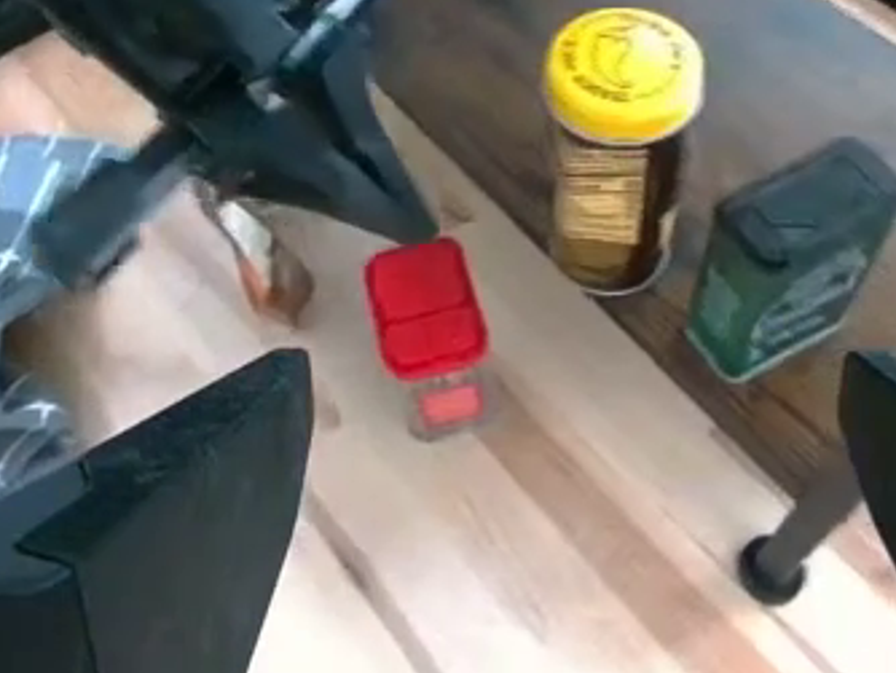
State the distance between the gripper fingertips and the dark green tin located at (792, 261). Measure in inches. 6.7 inches
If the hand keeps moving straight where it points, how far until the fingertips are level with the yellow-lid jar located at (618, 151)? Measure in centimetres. 17.8 centimetres
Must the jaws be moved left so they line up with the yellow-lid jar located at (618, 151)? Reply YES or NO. NO
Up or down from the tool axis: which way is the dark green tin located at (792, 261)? down
